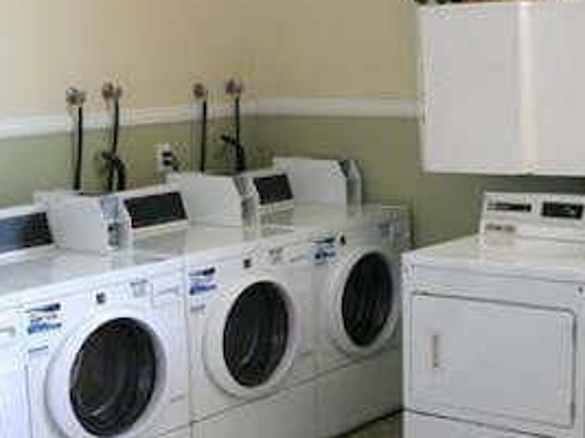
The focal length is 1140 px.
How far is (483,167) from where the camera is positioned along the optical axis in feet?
13.3

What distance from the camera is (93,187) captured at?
4.65 metres

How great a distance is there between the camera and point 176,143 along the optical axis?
4965 millimetres

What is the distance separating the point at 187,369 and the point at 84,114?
1237 millimetres

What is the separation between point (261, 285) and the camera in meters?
4.18

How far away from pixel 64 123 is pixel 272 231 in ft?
3.08

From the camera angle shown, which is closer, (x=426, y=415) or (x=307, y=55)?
(x=426, y=415)

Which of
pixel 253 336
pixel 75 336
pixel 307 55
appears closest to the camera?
pixel 75 336

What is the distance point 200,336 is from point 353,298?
987mm

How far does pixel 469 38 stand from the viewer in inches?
157

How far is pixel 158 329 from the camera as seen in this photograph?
12.4 feet

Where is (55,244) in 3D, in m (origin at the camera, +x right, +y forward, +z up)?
(-0.84, 4.09, -0.09)

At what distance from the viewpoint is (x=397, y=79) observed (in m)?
4.80

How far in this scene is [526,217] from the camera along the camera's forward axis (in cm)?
397

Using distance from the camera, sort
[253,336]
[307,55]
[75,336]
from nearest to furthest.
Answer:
[75,336] < [253,336] < [307,55]

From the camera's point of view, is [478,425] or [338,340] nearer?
[478,425]

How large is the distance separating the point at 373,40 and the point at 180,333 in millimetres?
1689

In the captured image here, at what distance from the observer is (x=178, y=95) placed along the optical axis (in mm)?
4952

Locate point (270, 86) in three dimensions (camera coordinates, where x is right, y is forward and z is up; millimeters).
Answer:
(-99, 5254, 603)

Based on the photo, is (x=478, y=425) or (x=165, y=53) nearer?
(x=478, y=425)

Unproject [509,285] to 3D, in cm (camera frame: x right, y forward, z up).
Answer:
(68, 359, -21)

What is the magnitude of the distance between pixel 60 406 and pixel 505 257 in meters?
1.50

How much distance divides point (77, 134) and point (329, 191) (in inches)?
42.4
